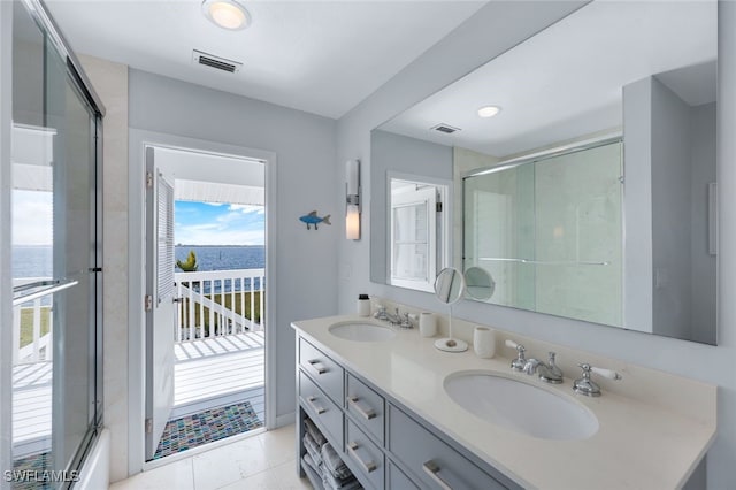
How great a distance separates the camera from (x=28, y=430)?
1034 mm

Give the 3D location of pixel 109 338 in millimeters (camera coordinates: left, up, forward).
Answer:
(1525, -554, 1826)

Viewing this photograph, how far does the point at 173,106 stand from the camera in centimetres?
201

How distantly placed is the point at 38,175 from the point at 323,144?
5.93 feet

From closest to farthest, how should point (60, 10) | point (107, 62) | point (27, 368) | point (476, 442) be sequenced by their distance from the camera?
point (476, 442)
point (27, 368)
point (60, 10)
point (107, 62)

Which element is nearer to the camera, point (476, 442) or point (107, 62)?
point (476, 442)

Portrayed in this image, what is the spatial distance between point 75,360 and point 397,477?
5.26ft

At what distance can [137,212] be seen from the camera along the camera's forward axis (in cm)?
191

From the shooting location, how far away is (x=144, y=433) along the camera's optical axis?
6.31 feet

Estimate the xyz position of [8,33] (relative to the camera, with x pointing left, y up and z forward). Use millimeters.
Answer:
(966, 567, 831)

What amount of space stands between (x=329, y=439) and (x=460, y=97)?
1.78m

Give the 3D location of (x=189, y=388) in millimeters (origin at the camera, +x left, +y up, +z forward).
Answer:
(1724, -1380, 2980)

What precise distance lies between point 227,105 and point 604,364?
8.33ft

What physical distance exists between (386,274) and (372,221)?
15.5 inches

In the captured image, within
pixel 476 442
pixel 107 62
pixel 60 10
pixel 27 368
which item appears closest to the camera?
pixel 476 442

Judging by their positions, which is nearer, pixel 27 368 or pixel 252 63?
pixel 27 368

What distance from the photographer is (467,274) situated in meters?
1.54

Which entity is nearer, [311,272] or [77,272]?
[77,272]

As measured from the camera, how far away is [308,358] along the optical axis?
166 cm

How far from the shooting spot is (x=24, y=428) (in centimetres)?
100

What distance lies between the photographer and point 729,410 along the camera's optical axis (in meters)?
0.79

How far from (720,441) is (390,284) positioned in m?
1.49

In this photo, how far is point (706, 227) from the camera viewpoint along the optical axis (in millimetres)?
842
